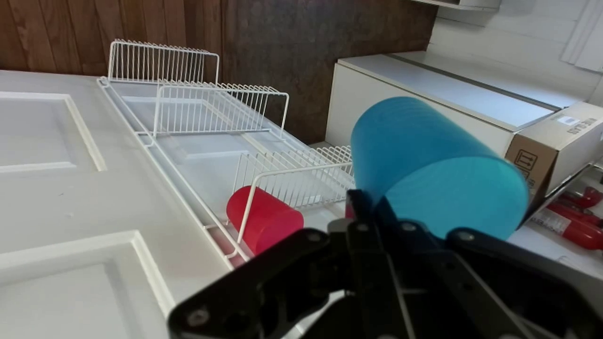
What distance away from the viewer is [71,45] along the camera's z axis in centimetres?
87.4

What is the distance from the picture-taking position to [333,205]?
0.614m

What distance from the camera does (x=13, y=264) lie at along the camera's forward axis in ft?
1.166

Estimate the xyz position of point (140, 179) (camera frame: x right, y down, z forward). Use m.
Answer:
(-0.256, 0.012, 0.543)

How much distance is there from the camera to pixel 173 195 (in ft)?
1.708

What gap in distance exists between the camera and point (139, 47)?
0.937m

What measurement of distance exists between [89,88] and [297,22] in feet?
2.372

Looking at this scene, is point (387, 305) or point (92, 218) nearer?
point (387, 305)

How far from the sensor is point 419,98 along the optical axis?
1.186m

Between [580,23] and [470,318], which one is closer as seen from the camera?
[470,318]

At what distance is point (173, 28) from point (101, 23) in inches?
7.30

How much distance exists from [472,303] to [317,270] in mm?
52

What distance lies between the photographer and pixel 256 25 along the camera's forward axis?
1.153 metres

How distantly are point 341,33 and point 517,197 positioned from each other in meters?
1.359

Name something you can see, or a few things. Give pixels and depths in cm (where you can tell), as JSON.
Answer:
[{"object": "blue cup", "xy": [424, 146], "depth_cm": 15.0}, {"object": "shelf wire", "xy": [248, 210]}]

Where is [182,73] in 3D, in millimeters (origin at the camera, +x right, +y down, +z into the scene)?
(-367, -300, 1050)

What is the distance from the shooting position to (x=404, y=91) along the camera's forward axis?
123.3 centimetres

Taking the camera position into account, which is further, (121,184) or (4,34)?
(4,34)
